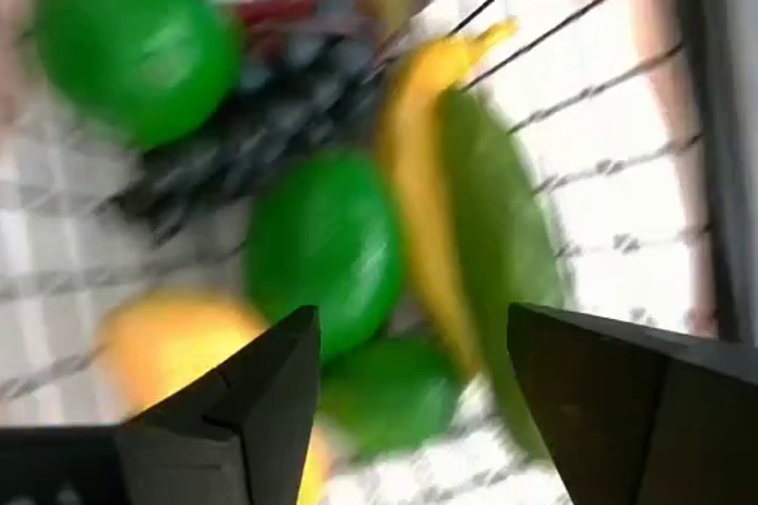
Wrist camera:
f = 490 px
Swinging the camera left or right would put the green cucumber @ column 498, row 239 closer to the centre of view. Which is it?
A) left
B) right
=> B
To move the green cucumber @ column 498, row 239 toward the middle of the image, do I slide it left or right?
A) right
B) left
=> B
